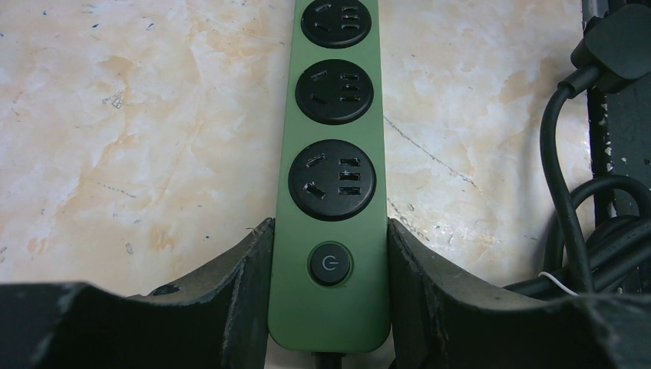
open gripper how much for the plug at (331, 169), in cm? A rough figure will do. About 4 cm, judging by the image.
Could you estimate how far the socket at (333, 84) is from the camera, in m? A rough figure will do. Around 0.15 m.
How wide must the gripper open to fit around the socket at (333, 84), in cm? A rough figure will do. Somewhere near 4 cm.
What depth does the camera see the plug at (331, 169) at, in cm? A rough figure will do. Approximately 14 cm.
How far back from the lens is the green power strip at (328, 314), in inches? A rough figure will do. Approximately 5 in.
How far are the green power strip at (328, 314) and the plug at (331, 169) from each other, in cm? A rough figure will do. 6 cm or so.
